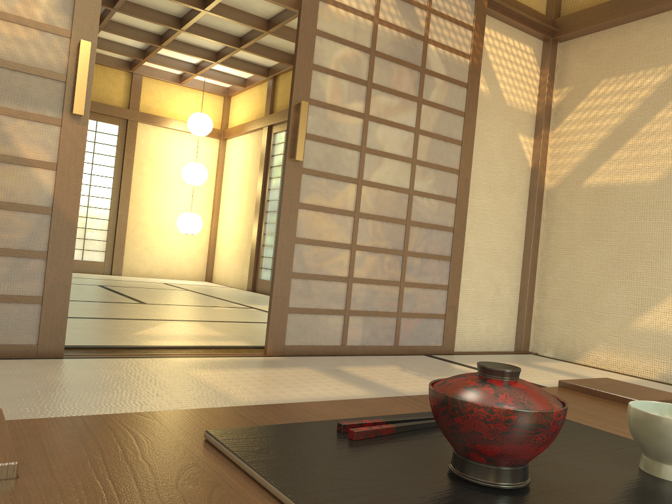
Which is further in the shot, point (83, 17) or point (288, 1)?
point (288, 1)

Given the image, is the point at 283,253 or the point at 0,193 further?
the point at 283,253

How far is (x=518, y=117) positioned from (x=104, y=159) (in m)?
6.11

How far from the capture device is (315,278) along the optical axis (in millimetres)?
3061

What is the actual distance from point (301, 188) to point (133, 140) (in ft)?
20.0

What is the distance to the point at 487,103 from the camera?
389 cm

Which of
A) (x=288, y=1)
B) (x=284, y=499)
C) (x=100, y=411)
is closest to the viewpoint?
(x=284, y=499)

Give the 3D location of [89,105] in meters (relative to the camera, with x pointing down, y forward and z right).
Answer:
(-0.60, 2.41, -1.02)

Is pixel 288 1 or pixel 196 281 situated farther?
pixel 196 281

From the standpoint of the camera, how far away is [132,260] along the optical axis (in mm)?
8415

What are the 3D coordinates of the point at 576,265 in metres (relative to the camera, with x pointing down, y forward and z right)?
(0.09, 3.91, 1.62)

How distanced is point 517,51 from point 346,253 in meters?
2.03

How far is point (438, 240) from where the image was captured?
11.6 ft

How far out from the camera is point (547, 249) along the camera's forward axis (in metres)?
4.11

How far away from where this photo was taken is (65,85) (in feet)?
7.75

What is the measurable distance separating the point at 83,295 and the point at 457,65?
3.54m

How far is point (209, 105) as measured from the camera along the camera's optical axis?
29.4 feet

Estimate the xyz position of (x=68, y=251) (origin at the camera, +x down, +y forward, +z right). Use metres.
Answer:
(0.00, 2.39, -1.10)

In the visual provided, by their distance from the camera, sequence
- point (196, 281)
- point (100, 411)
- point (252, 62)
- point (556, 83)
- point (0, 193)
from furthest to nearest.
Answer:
1. point (196, 281)
2. point (252, 62)
3. point (556, 83)
4. point (0, 193)
5. point (100, 411)

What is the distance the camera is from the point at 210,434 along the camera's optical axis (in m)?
0.47

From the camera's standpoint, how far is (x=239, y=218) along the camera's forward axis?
839 cm

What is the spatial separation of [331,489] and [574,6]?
4465 millimetres

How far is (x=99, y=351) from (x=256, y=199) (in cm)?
538
